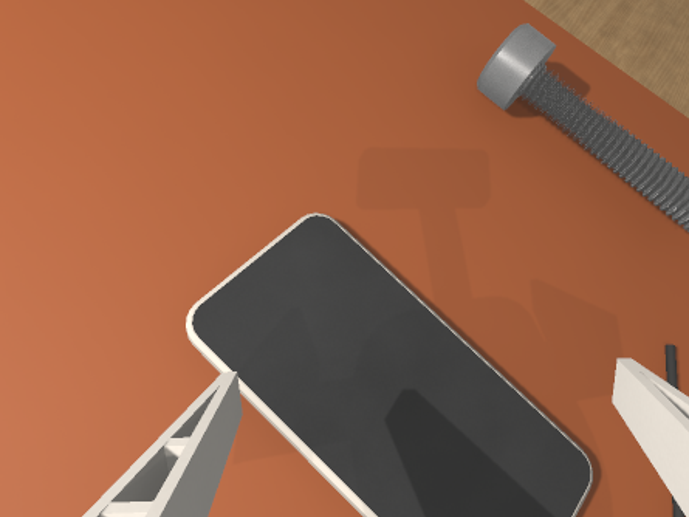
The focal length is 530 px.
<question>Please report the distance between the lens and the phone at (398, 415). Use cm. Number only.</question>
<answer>18.4</answer>
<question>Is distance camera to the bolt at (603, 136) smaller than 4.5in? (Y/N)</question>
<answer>N.</answer>
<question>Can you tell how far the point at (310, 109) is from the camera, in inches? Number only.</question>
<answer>9.6</answer>
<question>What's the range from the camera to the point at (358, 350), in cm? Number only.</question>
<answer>19.1</answer>
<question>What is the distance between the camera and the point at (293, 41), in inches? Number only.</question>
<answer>10.2</answer>
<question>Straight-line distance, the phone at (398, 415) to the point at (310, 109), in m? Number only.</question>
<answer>0.140</answer>
